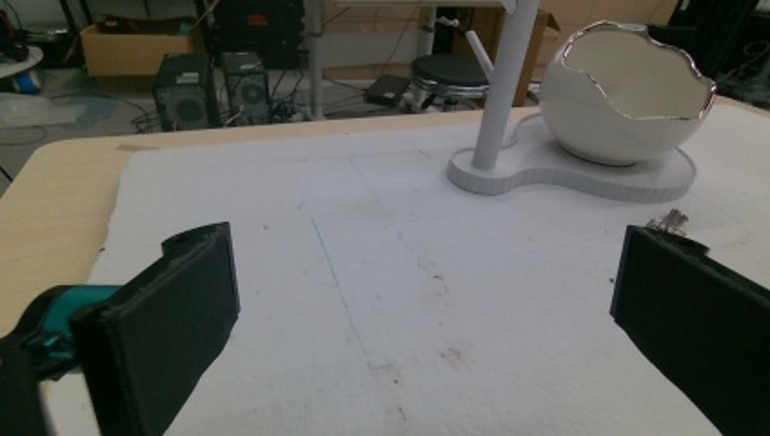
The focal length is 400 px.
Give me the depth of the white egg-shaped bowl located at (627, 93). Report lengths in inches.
It's about 15.3in away.

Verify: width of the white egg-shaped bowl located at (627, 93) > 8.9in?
no

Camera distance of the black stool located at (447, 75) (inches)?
49.7in from the camera.

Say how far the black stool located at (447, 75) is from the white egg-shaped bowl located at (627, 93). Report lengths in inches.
It comes to 36.9in.

